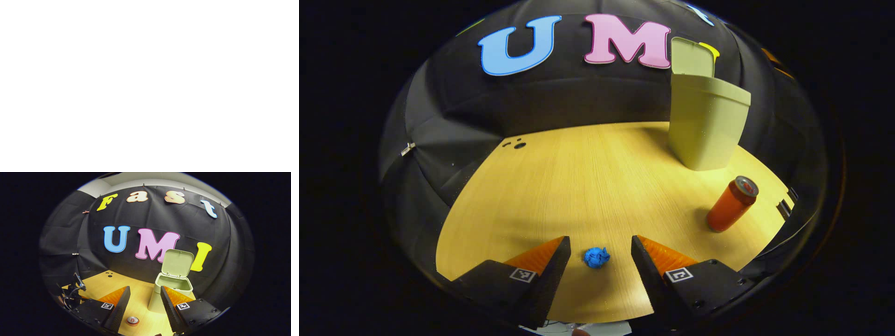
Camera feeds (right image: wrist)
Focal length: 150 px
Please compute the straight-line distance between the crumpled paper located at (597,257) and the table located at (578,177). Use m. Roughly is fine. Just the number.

0.23

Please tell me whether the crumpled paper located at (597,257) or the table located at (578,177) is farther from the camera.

table

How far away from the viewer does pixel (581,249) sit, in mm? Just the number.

215

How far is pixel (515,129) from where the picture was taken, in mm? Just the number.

578

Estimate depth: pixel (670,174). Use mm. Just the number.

355

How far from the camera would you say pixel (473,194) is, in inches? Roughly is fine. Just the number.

13

